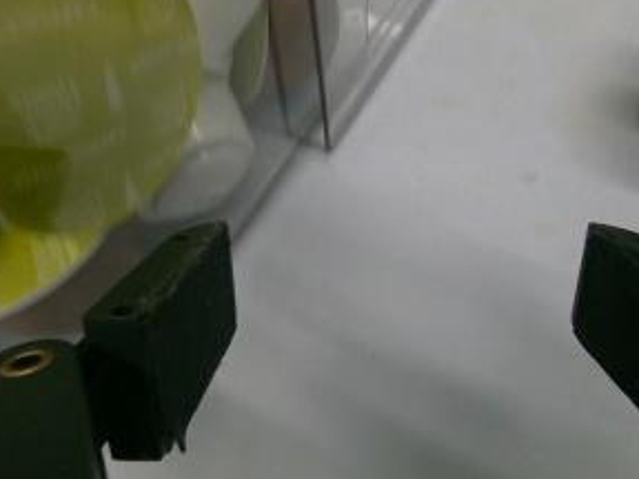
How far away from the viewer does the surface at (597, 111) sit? 0.173 m
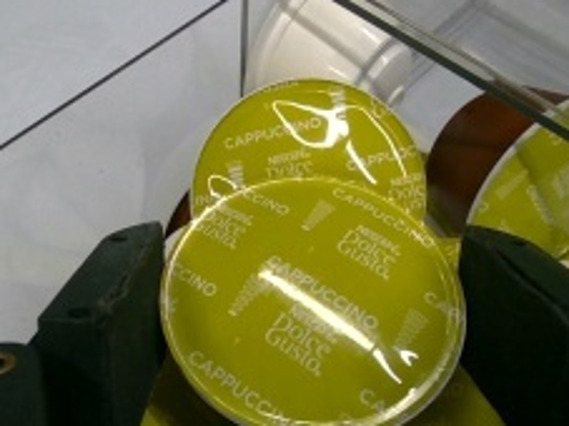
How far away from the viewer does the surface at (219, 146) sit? 0.124 m
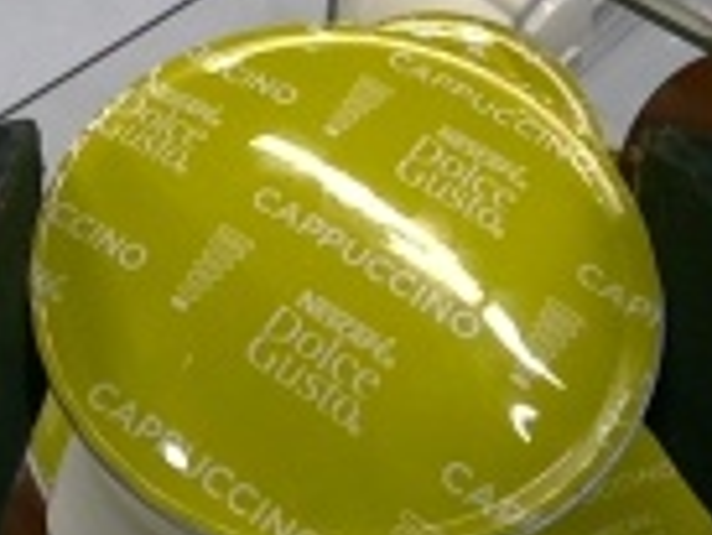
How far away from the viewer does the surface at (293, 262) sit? 0.082 m
